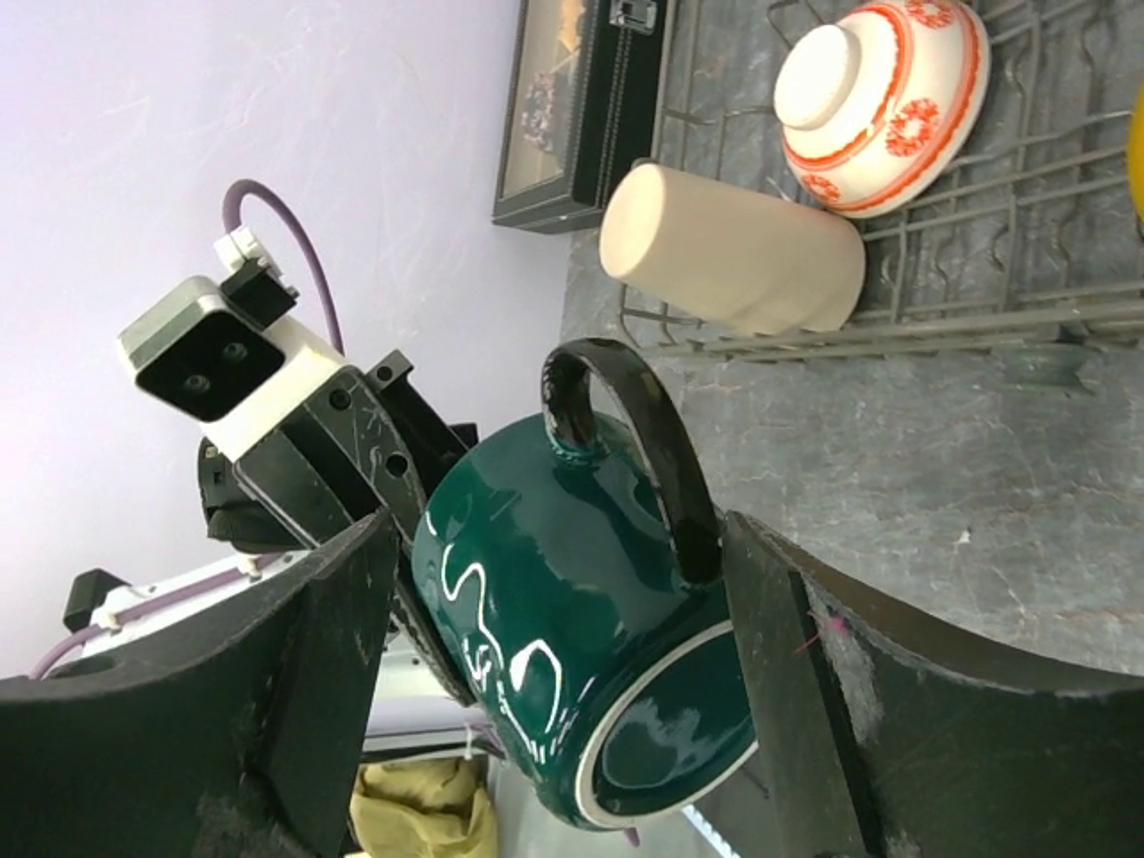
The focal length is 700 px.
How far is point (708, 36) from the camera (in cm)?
57.6
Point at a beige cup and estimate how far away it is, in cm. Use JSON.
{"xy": [757, 263], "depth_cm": 36.0}
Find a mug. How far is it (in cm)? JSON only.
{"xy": [569, 544], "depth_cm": 16.8}
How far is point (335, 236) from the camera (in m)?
0.781
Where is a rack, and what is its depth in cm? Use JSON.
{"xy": [1019, 251], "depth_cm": 32.1}
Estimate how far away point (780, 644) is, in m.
0.108
